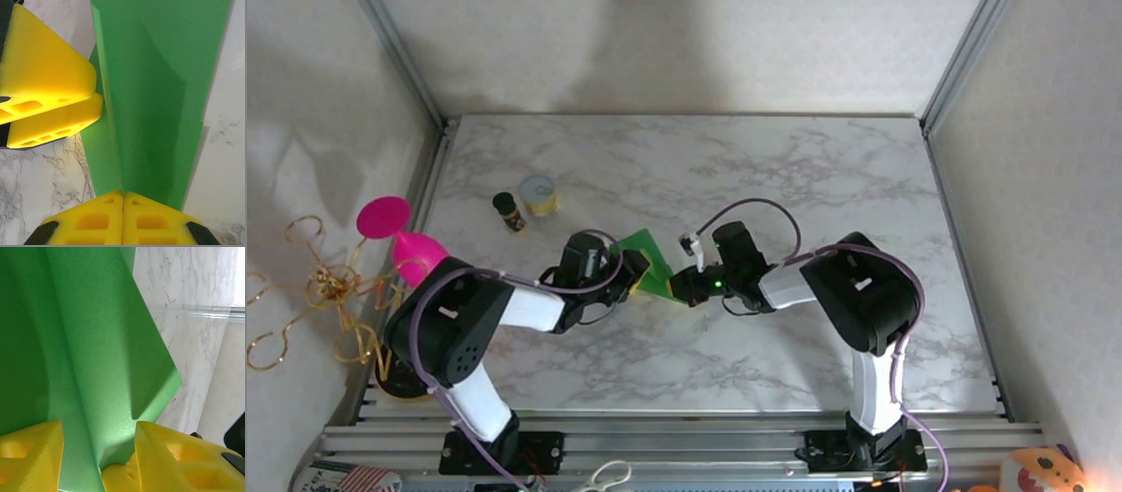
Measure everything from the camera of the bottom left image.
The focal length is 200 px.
Report the horizontal and vertical correction that brings the gripper in line with the paper @ (x=88, y=375). I need it in inches. Count right and up as positive. [-0.2, 0.7]
Would moving the gripper 0.4 inches in its pointing direction leave it still before the paper @ (x=88, y=375)? True or false? True.
